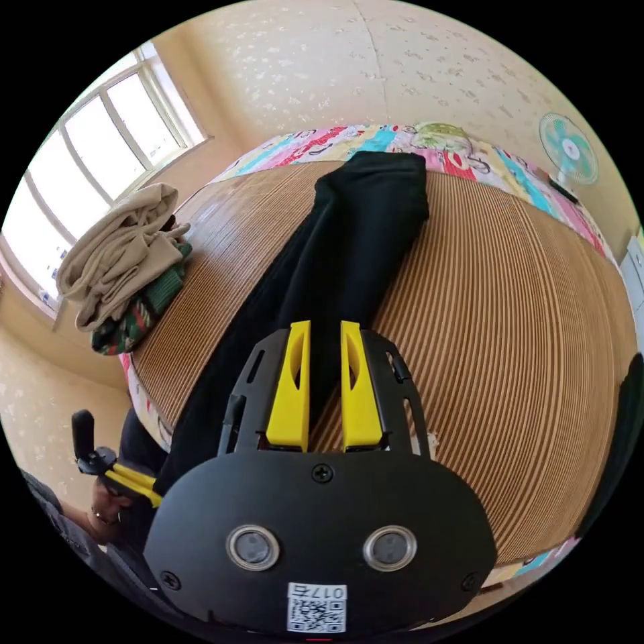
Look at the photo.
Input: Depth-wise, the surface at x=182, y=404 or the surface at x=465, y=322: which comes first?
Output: The surface at x=465, y=322.
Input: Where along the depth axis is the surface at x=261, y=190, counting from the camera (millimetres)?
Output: 468 mm.
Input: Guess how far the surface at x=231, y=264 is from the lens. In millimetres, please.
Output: 331 mm.
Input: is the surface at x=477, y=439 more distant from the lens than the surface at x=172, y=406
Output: No.
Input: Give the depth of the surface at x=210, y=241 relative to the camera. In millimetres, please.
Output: 400 mm.
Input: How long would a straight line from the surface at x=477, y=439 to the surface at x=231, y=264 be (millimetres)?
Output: 461 mm.
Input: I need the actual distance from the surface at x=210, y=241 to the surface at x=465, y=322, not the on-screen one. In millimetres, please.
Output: 548 mm.
